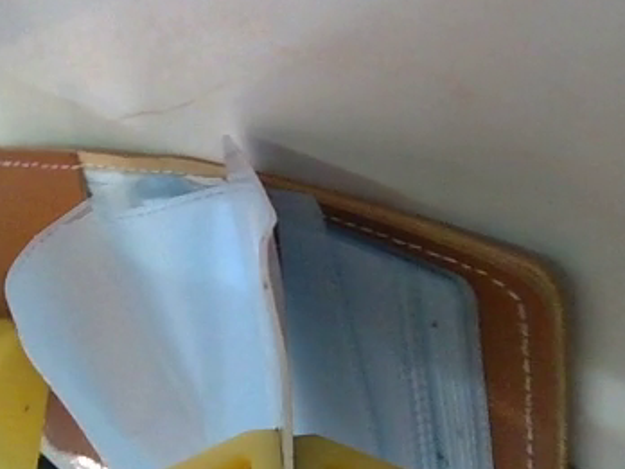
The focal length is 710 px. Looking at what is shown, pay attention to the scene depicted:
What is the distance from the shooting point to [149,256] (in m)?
0.127

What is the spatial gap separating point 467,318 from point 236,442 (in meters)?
0.034

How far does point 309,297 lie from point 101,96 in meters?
0.061

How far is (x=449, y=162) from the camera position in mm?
89

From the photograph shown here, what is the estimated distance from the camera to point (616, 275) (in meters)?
0.082

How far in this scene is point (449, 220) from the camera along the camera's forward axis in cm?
9.4

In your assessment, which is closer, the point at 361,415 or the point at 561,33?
the point at 561,33

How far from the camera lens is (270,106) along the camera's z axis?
0.347ft

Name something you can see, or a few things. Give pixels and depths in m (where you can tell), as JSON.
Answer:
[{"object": "pale blue sheet", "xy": [151, 320], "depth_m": 0.134}, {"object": "clear window", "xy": [404, 356]}]

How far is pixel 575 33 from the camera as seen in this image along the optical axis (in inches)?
2.76

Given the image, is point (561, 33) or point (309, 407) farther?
point (309, 407)

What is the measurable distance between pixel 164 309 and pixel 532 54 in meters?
0.082

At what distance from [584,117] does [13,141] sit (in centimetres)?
15.0

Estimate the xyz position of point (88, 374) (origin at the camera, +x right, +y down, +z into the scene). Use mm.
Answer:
(-47, 29, 146)

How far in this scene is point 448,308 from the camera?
0.097m

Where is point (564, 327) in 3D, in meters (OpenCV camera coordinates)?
(0.032, 0.012, 0.091)

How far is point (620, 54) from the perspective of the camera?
0.068 meters

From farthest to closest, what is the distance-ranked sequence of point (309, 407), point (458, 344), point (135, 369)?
point (135, 369)
point (309, 407)
point (458, 344)
